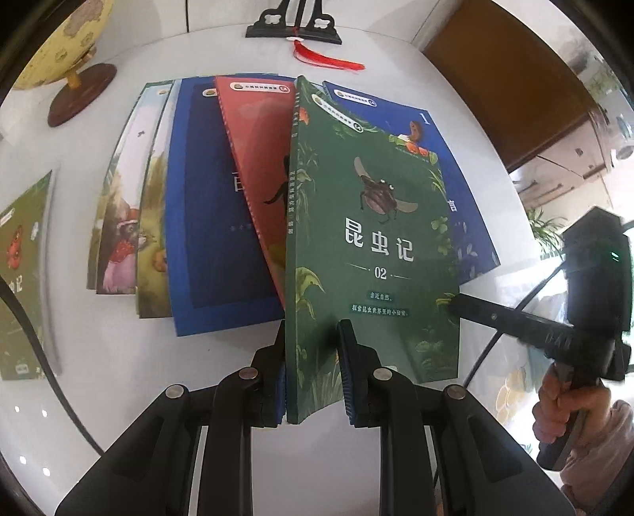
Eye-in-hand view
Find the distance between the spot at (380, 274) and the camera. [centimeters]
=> Roughly 15.0 cm.
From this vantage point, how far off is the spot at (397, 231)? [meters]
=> The spot at (397, 231) sits about 0.167 m away.
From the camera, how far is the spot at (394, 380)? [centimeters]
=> The spot at (394, 380) sits about 7.2 cm away.
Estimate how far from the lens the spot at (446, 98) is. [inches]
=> About 12.1 in.
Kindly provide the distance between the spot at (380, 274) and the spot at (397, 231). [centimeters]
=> ~3.9 cm
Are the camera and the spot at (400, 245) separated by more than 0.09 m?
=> Yes
